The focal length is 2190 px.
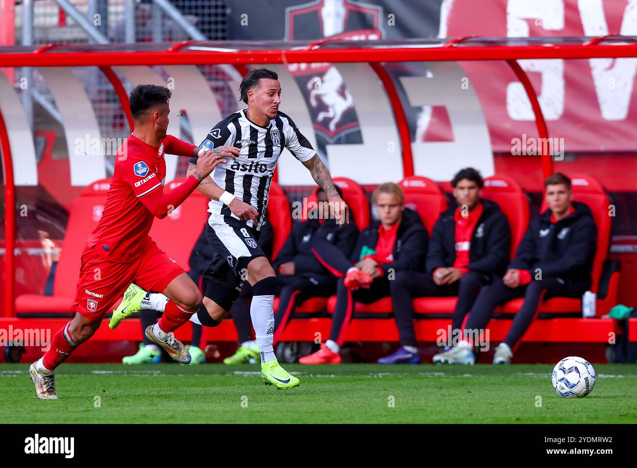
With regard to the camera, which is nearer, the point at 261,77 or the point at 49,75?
the point at 261,77

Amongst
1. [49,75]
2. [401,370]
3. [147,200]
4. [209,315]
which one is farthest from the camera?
[49,75]

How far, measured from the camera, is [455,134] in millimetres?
17078

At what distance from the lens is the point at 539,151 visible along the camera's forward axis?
1742 cm

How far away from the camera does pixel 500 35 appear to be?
1812cm

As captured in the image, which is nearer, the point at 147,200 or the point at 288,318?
the point at 147,200

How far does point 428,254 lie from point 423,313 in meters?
0.58

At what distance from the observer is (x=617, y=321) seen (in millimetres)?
15195

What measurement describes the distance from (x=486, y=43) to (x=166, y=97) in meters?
4.74

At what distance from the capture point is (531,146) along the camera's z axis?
57.5 ft

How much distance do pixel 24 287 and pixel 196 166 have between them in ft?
26.4

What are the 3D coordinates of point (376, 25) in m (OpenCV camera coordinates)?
(0.49, -1.76, 18.47)

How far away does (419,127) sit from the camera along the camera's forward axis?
17.7m

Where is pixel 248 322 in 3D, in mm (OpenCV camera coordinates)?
(-511, 647, 16031)

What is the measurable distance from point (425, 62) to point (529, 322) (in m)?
2.61

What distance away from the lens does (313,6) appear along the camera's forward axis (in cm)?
1891

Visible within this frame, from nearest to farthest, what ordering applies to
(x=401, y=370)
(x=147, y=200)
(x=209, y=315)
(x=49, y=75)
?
(x=147, y=200), (x=209, y=315), (x=401, y=370), (x=49, y=75)

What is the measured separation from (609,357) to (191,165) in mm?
4990

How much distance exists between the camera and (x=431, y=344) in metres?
17.3

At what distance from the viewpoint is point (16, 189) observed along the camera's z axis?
17922 millimetres

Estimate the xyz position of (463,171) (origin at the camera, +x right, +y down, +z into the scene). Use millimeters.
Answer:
(1067, -459, 16094)

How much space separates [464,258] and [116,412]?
7.09 meters

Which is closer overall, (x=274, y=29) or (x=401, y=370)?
(x=401, y=370)
